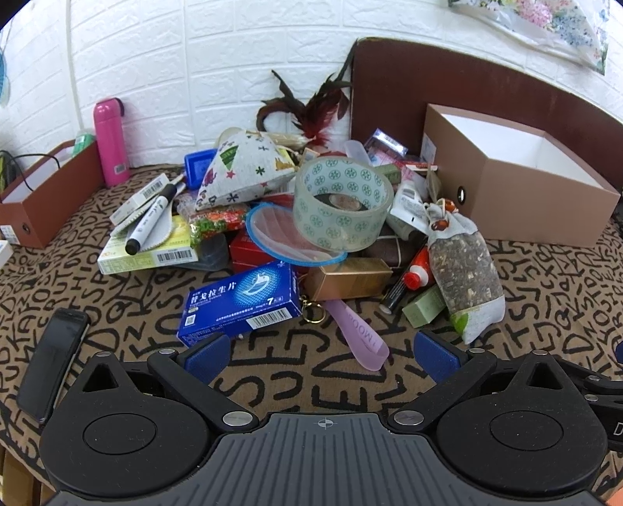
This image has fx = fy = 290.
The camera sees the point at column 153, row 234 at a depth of 26 centimeters.
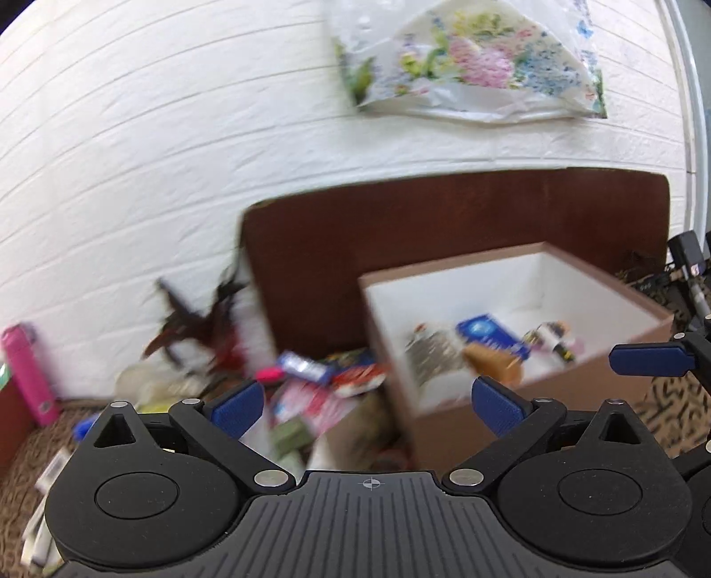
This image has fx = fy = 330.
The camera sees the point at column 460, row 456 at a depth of 25 centimeters.
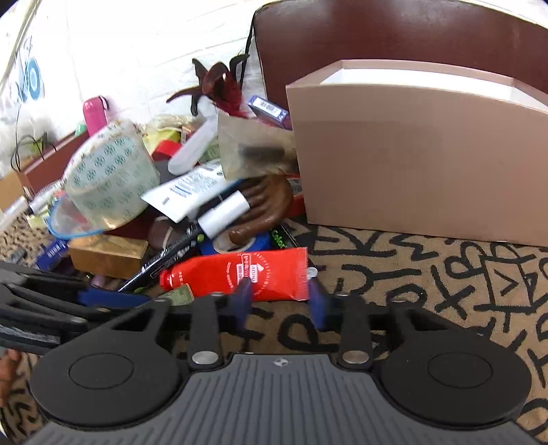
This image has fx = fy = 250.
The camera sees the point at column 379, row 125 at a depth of 15 centimeters.
